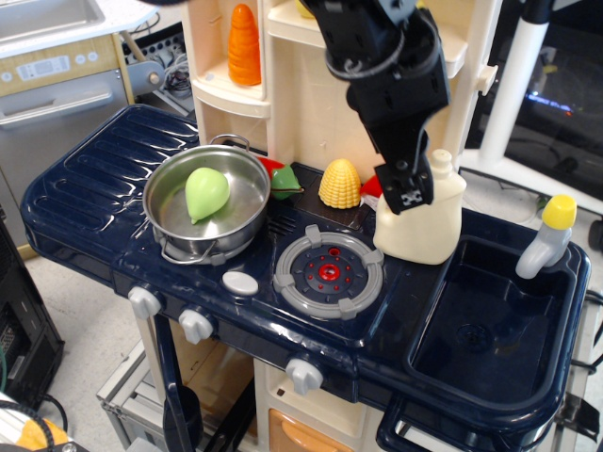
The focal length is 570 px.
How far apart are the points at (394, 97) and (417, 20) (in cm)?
3.9
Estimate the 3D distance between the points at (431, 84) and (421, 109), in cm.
1.8
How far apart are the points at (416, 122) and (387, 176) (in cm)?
3.2
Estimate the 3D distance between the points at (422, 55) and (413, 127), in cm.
4.2
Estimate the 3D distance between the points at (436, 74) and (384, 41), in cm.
3.5
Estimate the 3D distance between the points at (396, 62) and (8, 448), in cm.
24.9
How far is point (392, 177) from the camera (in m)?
0.31
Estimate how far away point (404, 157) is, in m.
0.29
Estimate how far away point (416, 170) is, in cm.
30.6
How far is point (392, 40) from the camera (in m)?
0.27
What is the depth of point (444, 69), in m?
0.28
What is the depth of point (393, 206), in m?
0.33
